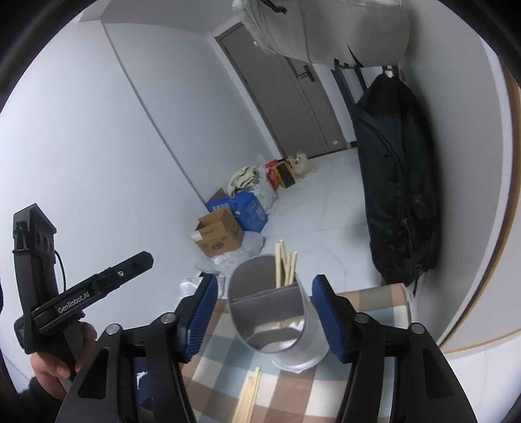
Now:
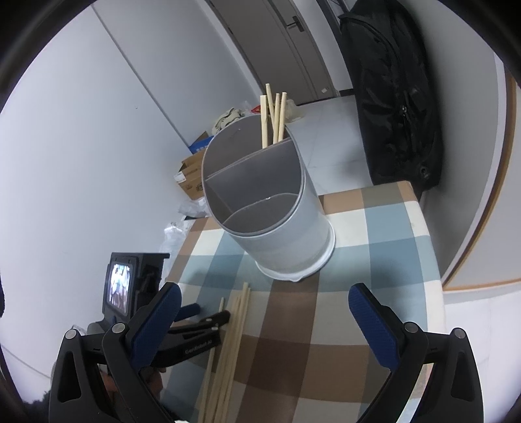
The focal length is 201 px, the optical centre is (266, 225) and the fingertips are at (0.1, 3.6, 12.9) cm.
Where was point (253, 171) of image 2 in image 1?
[269, 303]
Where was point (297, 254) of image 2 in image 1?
[299, 359]
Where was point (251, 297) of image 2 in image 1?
[262, 378]
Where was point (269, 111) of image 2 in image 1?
[282, 260]
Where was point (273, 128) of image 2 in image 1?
[285, 271]
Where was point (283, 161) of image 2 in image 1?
[291, 299]
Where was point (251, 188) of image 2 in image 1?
[267, 312]
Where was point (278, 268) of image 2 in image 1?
[285, 364]
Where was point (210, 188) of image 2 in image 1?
[235, 309]
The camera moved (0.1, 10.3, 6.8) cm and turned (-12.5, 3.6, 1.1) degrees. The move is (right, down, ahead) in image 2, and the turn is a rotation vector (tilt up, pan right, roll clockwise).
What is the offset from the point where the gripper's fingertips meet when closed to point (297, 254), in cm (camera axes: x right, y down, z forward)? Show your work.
Match in image 1: (299, 359)
Lens distortion: too large to triangulate
Depth ≈ 20.7 cm
Right of the camera = (x - centre x) · depth / focal length = (297 - 266) · 20.7 / 201 = 3.2 cm
Down from the camera = (y - centre y) · depth / focal length = (254 - 225) · 20.7 / 201 = 3.0 cm
From the fingertips = (right, down, depth) - fingertips = (3.2, 3.0, 20.7) - (0.1, 3.6, 12.9) = (3.1, -0.6, 7.8) cm
Would the fingertips close on that exact spot? no
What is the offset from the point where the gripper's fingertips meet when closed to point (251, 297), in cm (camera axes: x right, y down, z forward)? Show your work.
Match in image 1: (262, 378)
Lens distortion: too large to triangulate
Depth ≈ 25.3 cm
Right of the camera ≈ -2.0 cm
Down from the camera ≈ 9.5 cm
From the fingertips = (right, down, depth) - fingertips = (-2.0, 9.5, 25.3) - (0.1, 3.6, 12.9) = (-2.1, 5.9, 12.4) cm
Would the fingertips close on that exact spot? no
